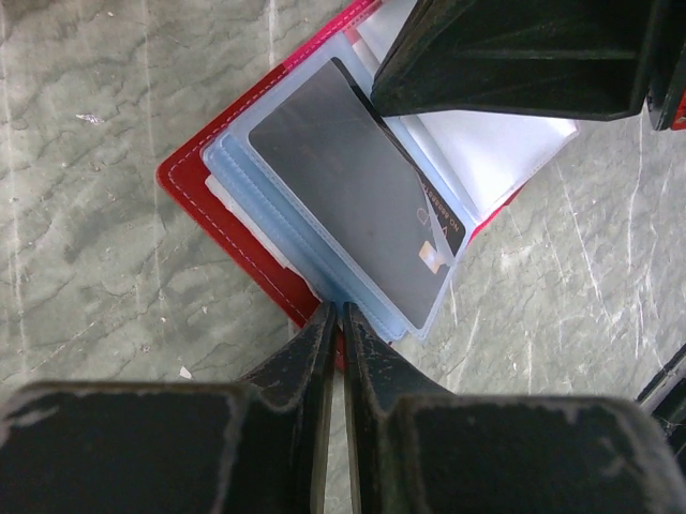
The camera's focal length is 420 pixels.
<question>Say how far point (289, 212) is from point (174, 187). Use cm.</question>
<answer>3.6 cm</answer>
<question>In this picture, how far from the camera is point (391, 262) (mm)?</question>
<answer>152 mm</answer>
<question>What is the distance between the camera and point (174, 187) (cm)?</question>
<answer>12.7 cm</answer>
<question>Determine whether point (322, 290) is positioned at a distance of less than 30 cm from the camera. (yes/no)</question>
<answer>yes</answer>
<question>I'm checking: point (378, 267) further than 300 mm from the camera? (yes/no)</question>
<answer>no</answer>
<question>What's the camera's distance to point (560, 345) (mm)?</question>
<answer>222 mm</answer>
